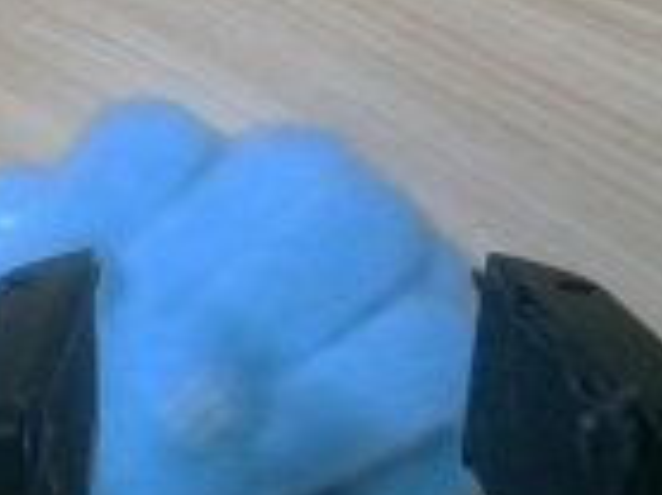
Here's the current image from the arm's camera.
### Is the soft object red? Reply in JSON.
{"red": false, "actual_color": "blue"}

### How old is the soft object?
I can't tell its age from the photo.

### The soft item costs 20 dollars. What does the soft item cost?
20 dollars

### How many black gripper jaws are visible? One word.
Two

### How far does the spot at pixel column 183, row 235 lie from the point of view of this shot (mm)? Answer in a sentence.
It's about 151 mm away.

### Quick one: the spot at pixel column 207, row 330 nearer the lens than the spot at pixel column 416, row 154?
Yep

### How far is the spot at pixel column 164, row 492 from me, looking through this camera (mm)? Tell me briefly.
Around 128 mm.

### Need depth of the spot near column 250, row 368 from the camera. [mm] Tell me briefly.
Roughly 137 mm from the viewpoint.

